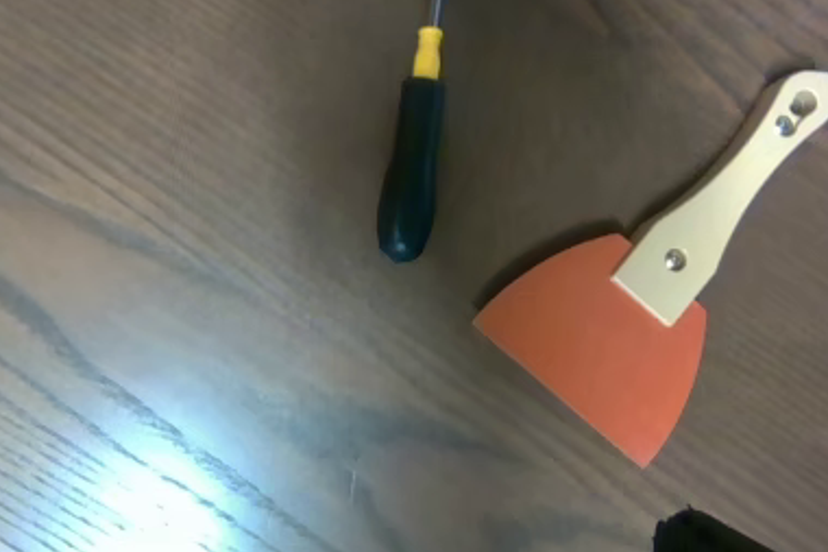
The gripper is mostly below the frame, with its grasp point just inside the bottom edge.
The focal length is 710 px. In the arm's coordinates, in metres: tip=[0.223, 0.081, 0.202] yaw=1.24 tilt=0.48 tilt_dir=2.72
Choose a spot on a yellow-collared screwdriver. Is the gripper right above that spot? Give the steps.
Yellow-collared screwdriver: pixel (408, 184)
Spot straight below the gripper: (288, 380)
Error right in the picture ≈ 0.048 m
Error up in the picture ≈ 0.082 m
Picture right, in the arm's axes = (cos(yaw), sin(yaw)) = (cos(1.24), sin(1.24)) = (0.325, 0.946)
Picture up, in the arm's axes = (-sin(yaw), cos(yaw)) = (-0.946, 0.325)
Move = error right * picture right + error up * picture up = 0.048 * (0.325, 0.946) + 0.082 * (-0.946, 0.325) = (-0.062, 0.072) m
Goal = tip + move = (0.223, 0.081) + (-0.062, 0.072) = (0.161, 0.153) m
Distance to move = sqrt((-0.062)^2 + 0.072^2) = 0.095 m
Lined up (within 0.02 m)? 0.095 >= 0.02, so no
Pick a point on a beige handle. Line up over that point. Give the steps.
Beige handle: pixel (665, 271)
Spot straight below the gripper: (288, 380)
Error right in the picture ≈ 0.158 m
Error up in the picture ≈ 0.048 m
Picture right, in the arm's axes = (cos(yaw), sin(yaw)) = (cos(1.24), sin(1.24)) = (0.325, 0.946)
Picture up, in the arm's axes = (-sin(yaw), cos(yaw)) = (-0.946, 0.325)
Move = error right * picture right + error up * picture up = 0.158 * (0.325, 0.946) + 0.048 * (-0.946, 0.325) = (0.006, 0.165) m
Goal = tip + move = (0.223, 0.081) + (0.006, 0.165) = (0.229, 0.246) m
Distance to move = sqrt(0.006^2 + 0.165^2) = 0.165 m
Lined up before moving (within 0.02 m)? 0.165 >= 0.02, so no
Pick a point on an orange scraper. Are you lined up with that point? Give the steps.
Orange scraper: pixel (598, 321)
Spot straight below the gripper: (288, 380)
Error right in the picture ≈ 0.130 m
Error up in the picture ≈ 0.027 m
Picture right, in the arm's axes = (cos(yaw), sin(yaw)) = (cos(1.24), sin(1.24)) = (0.325, 0.946)
Picture up, in the arm's axes = (-sin(yaw), cos(yaw)) = (-0.946, 0.325)
Move = error right * picture right + error up * picture up = 0.130 * (0.325, 0.946) + 0.027 * (-0.946, 0.325) = (0.017, 0.132) m
Goal = tip + move = (0.223, 0.081) + (0.017, 0.132) = (0.240, 0.213) m
Distance to move = sqrt(0.017^2 + 0.132^2) = 0.133 m
Lined up (within 0.02 m)? 0.133 >= 0.02, so no
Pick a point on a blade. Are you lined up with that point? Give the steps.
Blade: pixel (617, 361)
Spot straight below the gripper: (288, 380)
Error right in the picture ≈ 0.139 m
Error up in the picture ≈ 0.010 m
Picture right, in the arm's axes = (cos(yaw), sin(yaw)) = (cos(1.24), sin(1.24)) = (0.325, 0.946)
Picture up, in the arm's axes = (-sin(yaw), cos(yaw)) = (-0.946, 0.325)
Move = error right * picture right + error up * picture up = 0.139 * (0.325, 0.946) + 0.010 * (-0.946, 0.325) = (0.036, 0.135) m
Goal = tip + move = (0.223, 0.081) + (0.036, 0.135) = (0.259, 0.216) m
Distance to move = sqrt(0.036^2 + 0.135^2) = 0.140 m
Lined up (within 0.02 m)? 0.140 >= 0.02, so no
